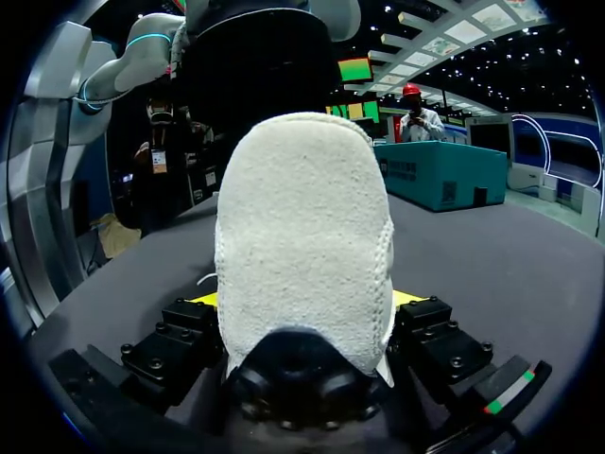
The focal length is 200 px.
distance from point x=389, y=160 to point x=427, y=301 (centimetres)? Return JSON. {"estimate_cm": 52.1}
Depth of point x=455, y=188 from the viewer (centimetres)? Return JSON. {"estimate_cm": 32.7}
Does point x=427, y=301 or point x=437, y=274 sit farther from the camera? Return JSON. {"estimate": "point x=437, y=274"}
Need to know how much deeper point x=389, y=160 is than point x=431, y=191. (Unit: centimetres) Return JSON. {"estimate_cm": 17.2}
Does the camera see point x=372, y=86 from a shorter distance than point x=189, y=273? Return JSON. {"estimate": false}
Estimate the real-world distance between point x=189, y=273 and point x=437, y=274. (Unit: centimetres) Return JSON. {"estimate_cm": 27.2}
